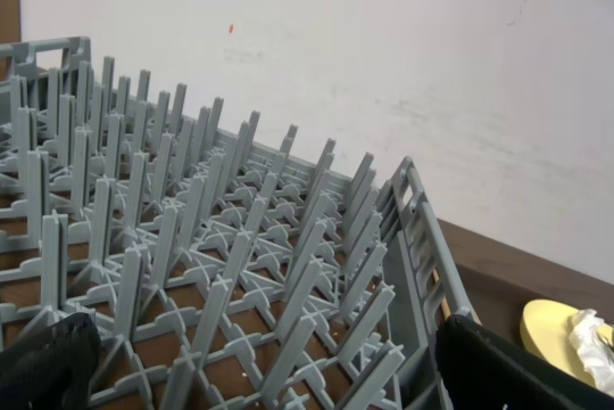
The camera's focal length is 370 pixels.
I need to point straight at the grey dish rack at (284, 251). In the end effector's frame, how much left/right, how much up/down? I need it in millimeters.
right by 23, down by 140
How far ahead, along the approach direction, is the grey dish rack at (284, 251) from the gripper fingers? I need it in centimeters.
25.5
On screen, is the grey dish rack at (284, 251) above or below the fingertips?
above
